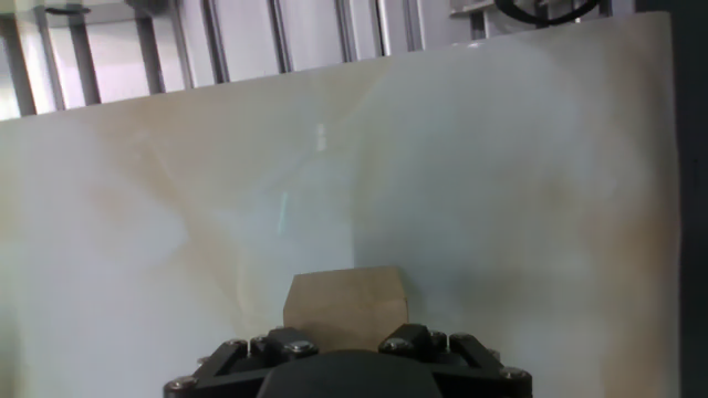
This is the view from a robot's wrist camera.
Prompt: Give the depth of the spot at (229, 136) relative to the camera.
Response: 12.3 inches

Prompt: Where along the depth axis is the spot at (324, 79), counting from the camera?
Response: 12.2 inches

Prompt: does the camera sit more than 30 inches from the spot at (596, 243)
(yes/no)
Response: No

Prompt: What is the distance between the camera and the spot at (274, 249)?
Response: 12.8 inches

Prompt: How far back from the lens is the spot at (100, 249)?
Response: 12.6 inches

